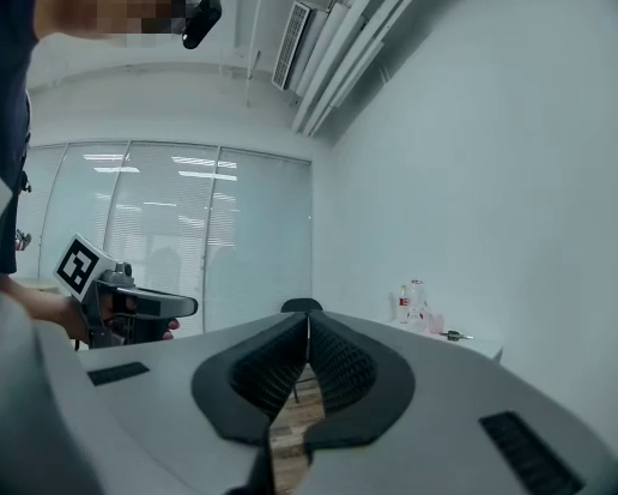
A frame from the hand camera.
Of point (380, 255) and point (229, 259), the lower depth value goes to point (380, 255).
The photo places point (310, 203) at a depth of 6.8 feet.
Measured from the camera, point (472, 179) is 2.2 feet away.
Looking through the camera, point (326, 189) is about 6.9 feet away.
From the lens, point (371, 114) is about 4.6 feet away.
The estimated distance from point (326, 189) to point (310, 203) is 0.9 feet.
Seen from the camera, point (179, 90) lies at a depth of 5.1 feet.
